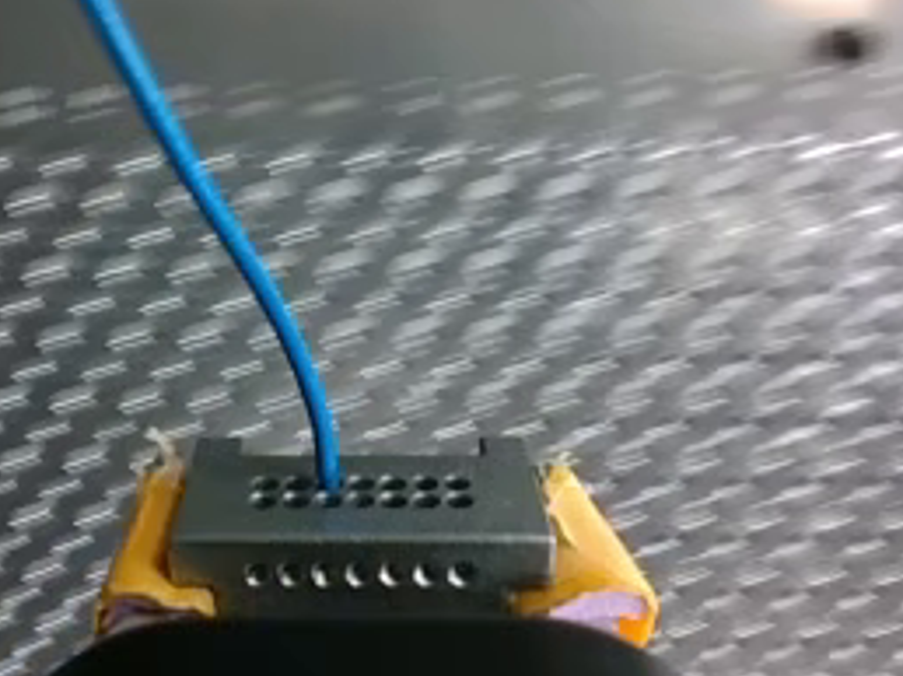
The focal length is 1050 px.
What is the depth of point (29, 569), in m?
0.330
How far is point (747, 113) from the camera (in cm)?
26.4
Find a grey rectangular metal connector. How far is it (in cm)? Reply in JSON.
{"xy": [428, 541], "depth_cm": 11.1}
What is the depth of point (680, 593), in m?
0.325
